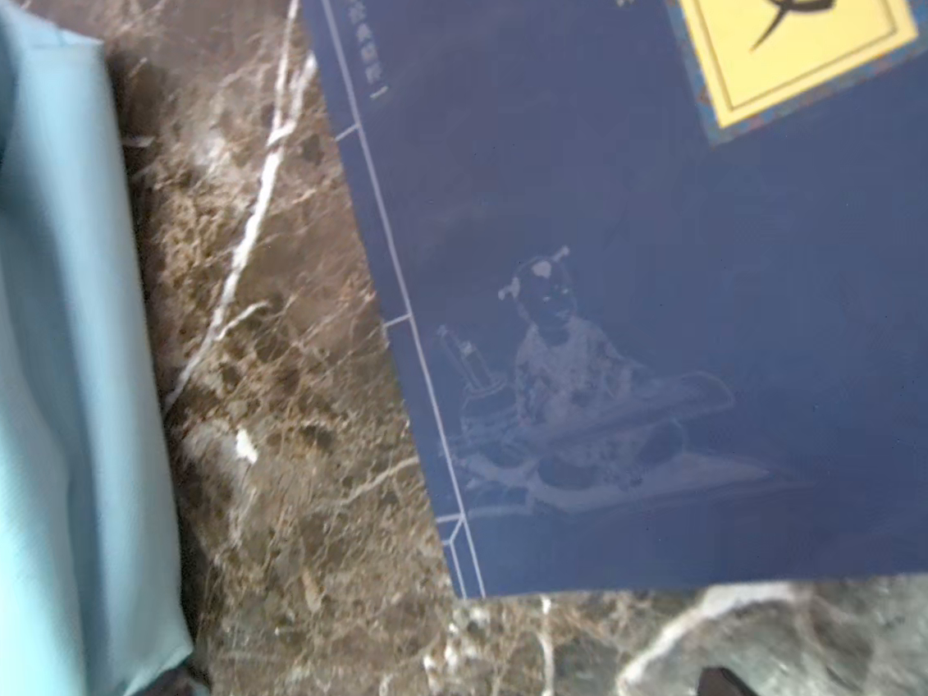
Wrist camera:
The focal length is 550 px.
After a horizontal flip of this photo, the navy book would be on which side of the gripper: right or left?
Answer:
Left.
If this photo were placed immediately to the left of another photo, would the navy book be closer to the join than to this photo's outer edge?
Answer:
Yes.
